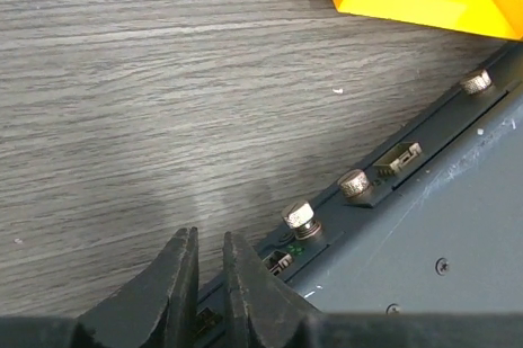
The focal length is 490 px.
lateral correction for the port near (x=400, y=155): 7 cm right.
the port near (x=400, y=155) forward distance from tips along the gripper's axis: 3 cm.
